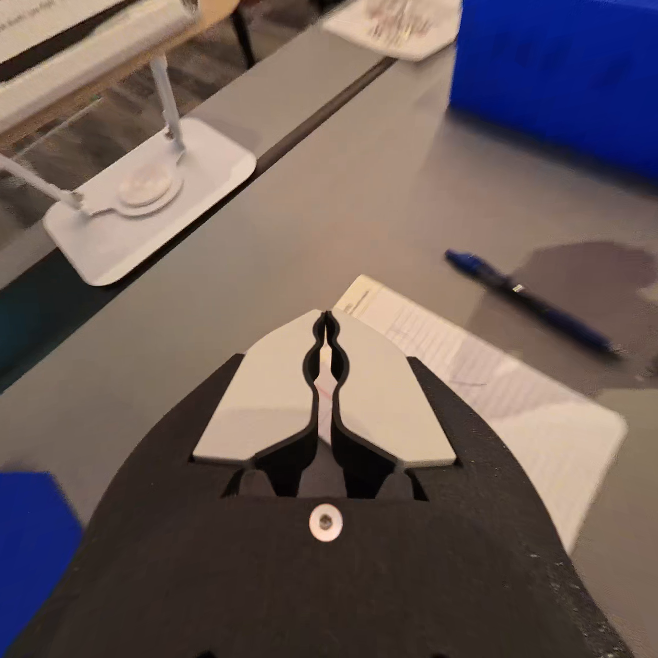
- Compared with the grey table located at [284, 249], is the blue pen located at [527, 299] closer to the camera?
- yes
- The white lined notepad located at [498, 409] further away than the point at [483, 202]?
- no
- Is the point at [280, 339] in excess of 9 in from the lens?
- no
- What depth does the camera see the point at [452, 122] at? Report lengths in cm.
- Maybe 30.7 cm.
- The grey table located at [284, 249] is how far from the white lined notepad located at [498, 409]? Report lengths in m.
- The distance is about 0.222 m.
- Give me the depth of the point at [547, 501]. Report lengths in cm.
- It's about 16.7 cm away.
